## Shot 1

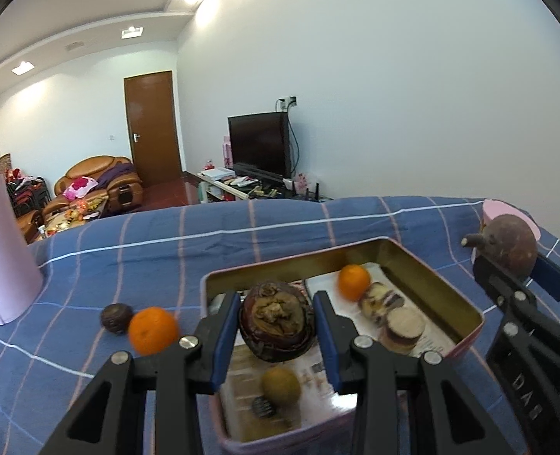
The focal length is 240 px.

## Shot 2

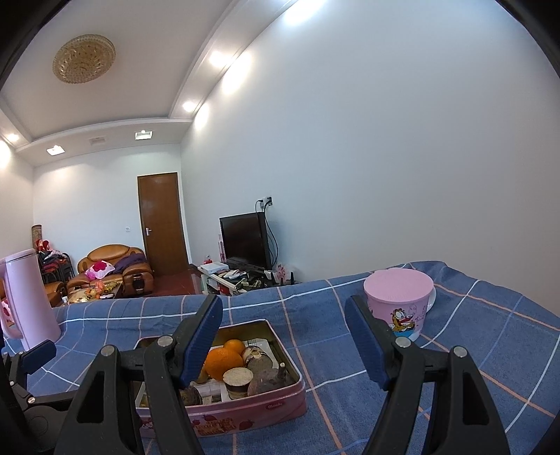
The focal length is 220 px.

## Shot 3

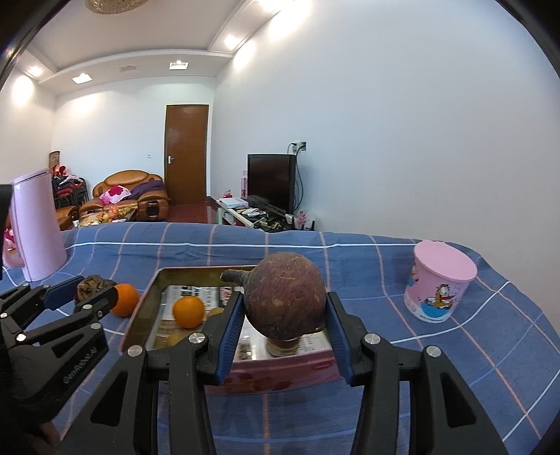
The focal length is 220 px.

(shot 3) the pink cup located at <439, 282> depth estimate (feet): 0.7
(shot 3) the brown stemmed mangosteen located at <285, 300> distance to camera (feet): 0.3
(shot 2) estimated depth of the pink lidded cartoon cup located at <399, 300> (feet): 0.7
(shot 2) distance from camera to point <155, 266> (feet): 12.3
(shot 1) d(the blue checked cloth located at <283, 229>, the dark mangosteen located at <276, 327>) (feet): 0.6
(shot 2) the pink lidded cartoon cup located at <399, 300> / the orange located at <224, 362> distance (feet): 0.7
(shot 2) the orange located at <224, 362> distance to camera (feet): 0.7
